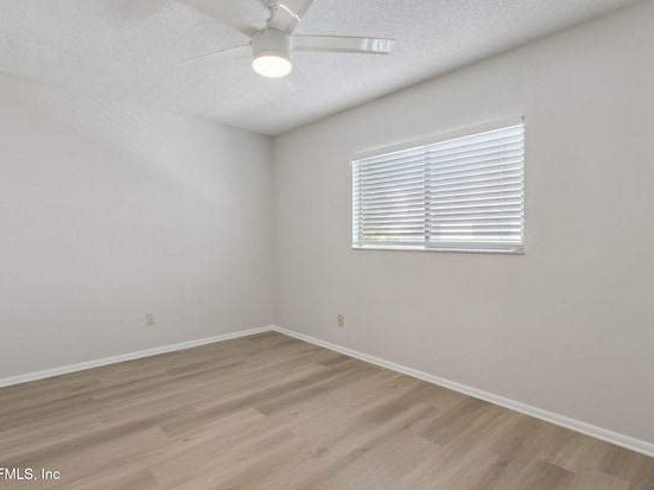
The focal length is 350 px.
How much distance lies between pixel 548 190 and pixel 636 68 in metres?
0.76

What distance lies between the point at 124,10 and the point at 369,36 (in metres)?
1.48

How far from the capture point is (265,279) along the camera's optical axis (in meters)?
4.44

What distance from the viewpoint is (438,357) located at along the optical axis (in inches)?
114

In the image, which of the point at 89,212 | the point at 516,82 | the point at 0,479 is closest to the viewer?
the point at 0,479

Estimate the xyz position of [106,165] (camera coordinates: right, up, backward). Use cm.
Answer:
(-209, 75, -318)

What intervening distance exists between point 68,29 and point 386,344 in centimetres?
334

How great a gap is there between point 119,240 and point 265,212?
5.66ft

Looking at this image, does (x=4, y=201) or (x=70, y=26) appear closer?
(x=70, y=26)

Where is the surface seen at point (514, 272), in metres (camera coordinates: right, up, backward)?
(1.28, -0.19, -2.48)

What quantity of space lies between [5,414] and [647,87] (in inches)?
173

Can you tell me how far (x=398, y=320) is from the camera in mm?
3171

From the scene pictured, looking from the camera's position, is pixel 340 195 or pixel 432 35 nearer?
pixel 432 35

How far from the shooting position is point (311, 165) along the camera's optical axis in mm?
3989

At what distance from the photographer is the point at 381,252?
3.30m

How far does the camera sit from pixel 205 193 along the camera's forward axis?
3887mm

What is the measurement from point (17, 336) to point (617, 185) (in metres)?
4.38

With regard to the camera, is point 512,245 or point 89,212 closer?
point 512,245

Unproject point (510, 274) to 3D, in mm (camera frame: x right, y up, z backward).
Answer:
(1268, -206, -2498)

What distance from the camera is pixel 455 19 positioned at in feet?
6.96

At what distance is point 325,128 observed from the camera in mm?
3819

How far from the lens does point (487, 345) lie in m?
2.62

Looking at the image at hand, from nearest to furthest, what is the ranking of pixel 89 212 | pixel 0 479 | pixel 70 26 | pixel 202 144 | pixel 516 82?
pixel 0 479
pixel 70 26
pixel 516 82
pixel 89 212
pixel 202 144
